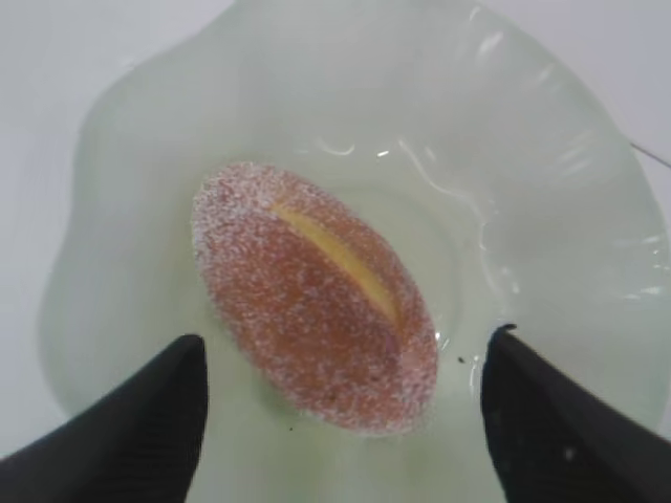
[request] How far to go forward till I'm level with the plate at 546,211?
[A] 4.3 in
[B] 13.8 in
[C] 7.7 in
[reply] A
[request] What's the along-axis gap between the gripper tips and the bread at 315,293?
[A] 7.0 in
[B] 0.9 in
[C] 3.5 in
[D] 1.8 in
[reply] D
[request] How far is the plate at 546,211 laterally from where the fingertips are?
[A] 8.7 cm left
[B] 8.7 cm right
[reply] B
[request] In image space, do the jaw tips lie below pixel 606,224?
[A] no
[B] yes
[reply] B
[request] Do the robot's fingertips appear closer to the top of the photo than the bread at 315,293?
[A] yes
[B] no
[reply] B
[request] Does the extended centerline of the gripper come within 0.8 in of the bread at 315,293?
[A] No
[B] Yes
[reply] B
